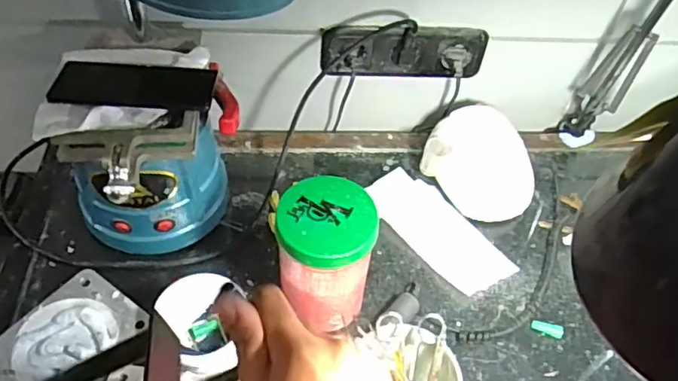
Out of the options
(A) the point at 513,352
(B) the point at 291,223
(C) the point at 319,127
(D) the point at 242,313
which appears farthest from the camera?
(C) the point at 319,127

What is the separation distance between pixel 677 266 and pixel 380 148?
597mm

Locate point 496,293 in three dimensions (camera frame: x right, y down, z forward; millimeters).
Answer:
(185, 121, 673)

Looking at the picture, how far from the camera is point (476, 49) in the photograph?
0.765m

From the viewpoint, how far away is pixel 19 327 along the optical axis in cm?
56.8

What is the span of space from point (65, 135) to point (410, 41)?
1.376ft

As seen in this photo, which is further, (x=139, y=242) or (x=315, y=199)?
(x=139, y=242)

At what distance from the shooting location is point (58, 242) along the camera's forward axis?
678mm

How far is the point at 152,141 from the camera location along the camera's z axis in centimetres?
55.9

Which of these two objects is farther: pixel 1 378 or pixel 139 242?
pixel 139 242

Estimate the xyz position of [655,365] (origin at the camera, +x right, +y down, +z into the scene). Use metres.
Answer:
(0.124, 0.068, 0.224)

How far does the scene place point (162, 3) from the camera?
56.0 centimetres

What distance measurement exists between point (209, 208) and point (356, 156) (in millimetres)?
229

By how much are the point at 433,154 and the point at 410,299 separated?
0.199 metres

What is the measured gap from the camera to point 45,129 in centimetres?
54.2

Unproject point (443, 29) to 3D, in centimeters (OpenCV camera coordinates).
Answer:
(13.4, -20.7, 73.9)

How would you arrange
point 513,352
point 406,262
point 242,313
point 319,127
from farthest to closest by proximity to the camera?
1. point 319,127
2. point 406,262
3. point 513,352
4. point 242,313

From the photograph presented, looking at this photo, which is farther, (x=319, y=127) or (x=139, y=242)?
(x=319, y=127)

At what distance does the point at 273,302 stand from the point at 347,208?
8.57 inches

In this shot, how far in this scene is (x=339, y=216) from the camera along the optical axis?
1.755 feet

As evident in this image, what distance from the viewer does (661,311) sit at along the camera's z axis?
0.745 ft

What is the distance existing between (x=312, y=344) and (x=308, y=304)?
0.257m

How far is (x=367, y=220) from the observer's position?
0.533 meters
